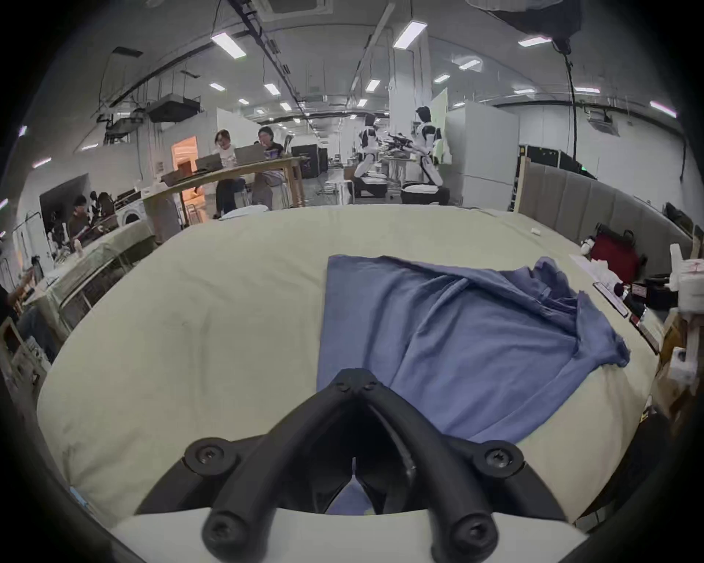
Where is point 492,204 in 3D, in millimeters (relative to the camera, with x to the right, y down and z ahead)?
(2245, -1241, 2721)

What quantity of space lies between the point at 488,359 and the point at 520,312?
14.4cm

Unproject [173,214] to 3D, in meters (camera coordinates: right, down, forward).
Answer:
(-2.159, -0.808, 1.824)

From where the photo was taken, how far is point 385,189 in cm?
341.8

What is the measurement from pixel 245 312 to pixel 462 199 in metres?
3.353

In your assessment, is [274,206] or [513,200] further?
[513,200]

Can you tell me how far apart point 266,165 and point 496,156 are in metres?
3.159

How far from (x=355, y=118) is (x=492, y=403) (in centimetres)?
847.1

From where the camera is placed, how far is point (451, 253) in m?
0.487

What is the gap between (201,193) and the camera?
5.465 m

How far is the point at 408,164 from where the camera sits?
3.255m

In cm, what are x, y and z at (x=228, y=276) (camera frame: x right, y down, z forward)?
(-27.8, -1.1, 41.4)

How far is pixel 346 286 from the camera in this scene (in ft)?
1.218

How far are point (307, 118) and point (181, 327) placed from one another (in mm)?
8562

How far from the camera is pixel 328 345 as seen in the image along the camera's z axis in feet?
0.854

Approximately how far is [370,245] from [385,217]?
0.891ft

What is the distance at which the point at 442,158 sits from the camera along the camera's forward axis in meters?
2.901

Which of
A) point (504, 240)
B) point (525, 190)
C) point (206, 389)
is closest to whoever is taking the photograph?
point (206, 389)

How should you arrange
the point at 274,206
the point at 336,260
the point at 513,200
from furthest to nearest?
1. the point at 513,200
2. the point at 274,206
3. the point at 336,260

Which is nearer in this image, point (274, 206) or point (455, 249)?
point (455, 249)

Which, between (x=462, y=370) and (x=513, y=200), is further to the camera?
(x=513, y=200)

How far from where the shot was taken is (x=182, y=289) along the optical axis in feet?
1.224

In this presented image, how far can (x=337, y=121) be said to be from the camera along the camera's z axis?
6.163 meters
